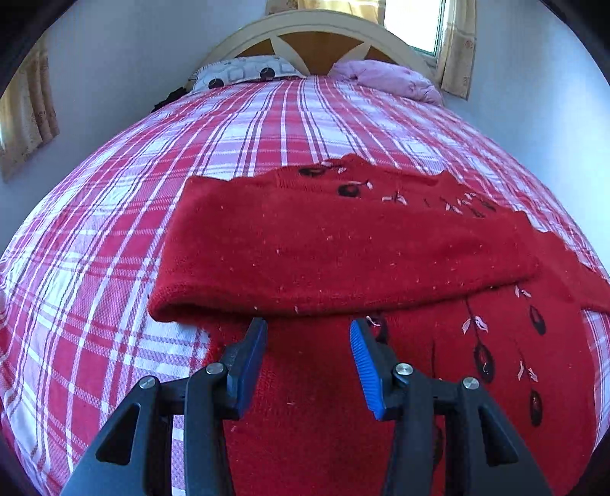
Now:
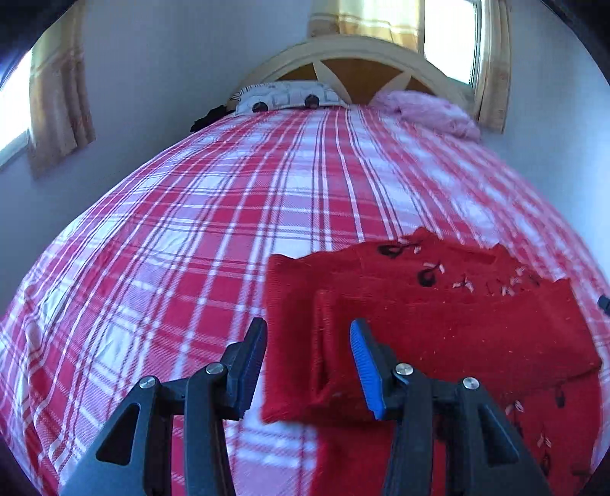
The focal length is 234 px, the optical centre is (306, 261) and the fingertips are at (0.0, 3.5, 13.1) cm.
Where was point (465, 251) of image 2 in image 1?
[401, 174]
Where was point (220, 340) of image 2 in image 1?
[139, 259]
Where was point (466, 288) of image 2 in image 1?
[398, 201]
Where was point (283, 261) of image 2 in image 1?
[196, 179]
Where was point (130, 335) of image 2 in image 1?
[71, 272]
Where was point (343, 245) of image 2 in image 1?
[264, 172]
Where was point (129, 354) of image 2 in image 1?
[68, 288]
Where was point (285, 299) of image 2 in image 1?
[193, 211]
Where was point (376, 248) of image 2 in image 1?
[297, 171]
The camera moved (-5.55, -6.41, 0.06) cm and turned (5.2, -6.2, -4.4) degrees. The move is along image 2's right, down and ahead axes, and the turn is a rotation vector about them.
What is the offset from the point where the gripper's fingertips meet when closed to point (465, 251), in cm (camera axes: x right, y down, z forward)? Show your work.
Same point in image 1: (401, 174)
Lens distortion: too large to triangulate
Depth ~ 26.4 cm
Right of the camera ~ 21.6 cm
Down from the camera ~ -1.4 cm
From the fingertips = (right, down, depth) - fingertips = (21.6, -1.4, 26.4) - (0.0, 3.5, 13.1) = (21.6, -4.9, 13.3) cm
Between the fingers? no
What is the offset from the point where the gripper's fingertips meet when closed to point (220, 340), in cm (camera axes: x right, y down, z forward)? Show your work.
Same point in image 1: (139, 259)
Lens distortion: too large to triangulate
Depth ~ 18.3 cm
Right of the camera ~ -7.3 cm
Down from the camera ~ 6.7 cm
From the fingertips = (right, down, depth) - fingertips = (-7.3, 6.7, 18.3) - (0.0, 3.5, 13.1) = (-7.3, 3.2, 5.2) cm
Between the fingers? no
